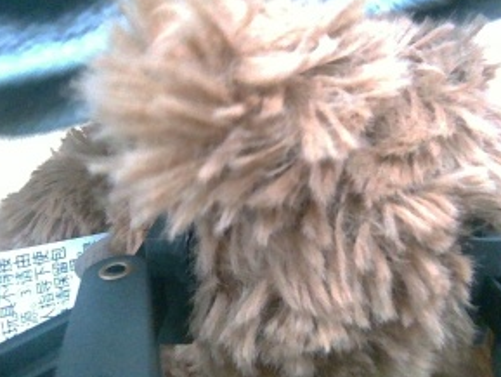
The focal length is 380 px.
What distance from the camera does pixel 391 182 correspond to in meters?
0.067

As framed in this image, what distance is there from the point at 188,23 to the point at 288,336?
6.0 centimetres

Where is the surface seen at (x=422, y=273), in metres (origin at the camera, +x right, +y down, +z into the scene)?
(0.031, 0.015, 0.066)

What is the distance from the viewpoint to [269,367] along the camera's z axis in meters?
0.073

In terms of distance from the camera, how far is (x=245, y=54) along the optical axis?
0.222 ft

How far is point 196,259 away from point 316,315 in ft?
0.082

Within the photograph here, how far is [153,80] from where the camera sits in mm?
71

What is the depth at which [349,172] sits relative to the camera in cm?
6.7

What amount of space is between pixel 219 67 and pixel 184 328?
2.05 inches

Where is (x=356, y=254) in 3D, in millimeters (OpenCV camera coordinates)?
(19, 12, 67)

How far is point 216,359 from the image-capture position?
0.076m

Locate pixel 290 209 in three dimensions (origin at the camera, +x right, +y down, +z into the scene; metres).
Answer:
(0.007, 0.004, 0.067)

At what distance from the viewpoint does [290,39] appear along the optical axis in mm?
68

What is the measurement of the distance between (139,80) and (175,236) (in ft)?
0.099

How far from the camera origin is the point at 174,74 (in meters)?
0.069

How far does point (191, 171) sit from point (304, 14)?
1.44 inches

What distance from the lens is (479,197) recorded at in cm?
6.9
